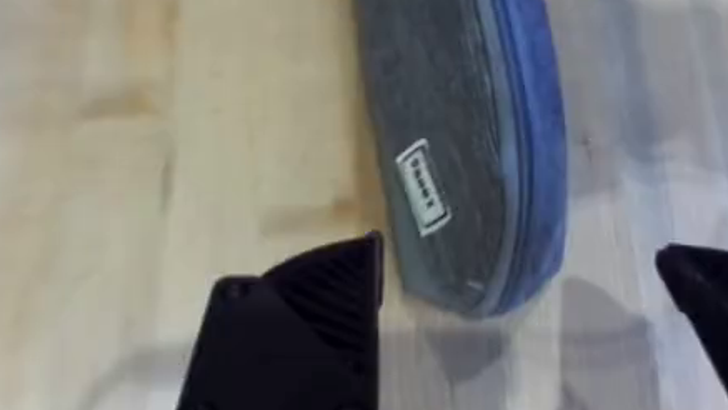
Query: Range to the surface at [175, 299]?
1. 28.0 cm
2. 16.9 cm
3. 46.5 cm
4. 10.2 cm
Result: 1
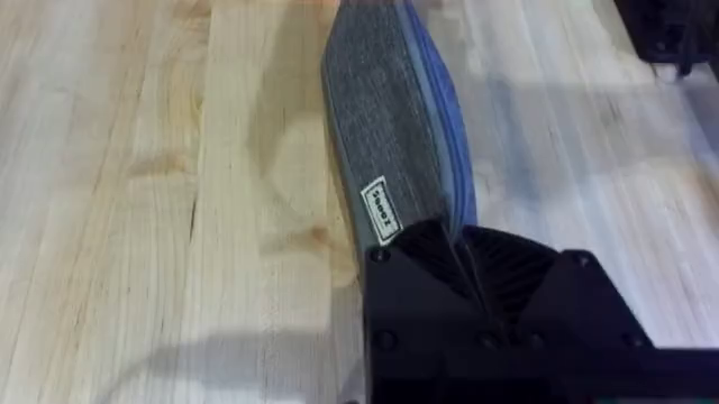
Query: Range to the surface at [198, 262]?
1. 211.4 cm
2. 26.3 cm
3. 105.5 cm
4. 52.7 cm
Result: 2
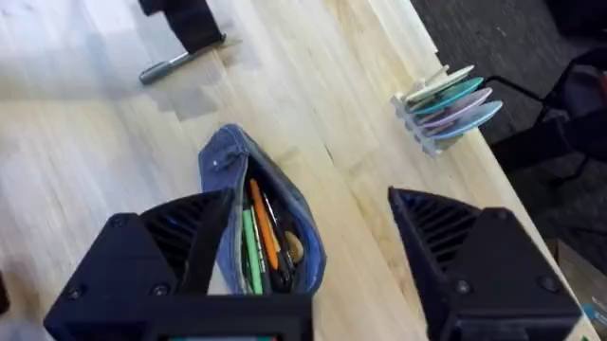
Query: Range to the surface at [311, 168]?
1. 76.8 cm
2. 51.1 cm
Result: 2
